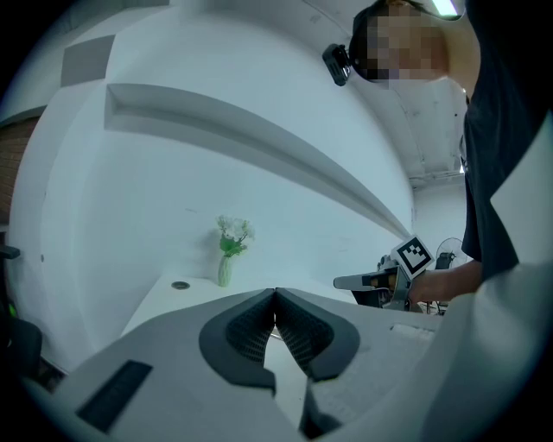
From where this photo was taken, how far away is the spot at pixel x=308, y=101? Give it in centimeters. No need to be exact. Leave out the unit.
65
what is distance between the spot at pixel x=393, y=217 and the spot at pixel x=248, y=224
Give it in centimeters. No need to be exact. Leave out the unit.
222
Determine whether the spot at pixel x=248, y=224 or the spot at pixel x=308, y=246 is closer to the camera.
spot at pixel x=248, y=224
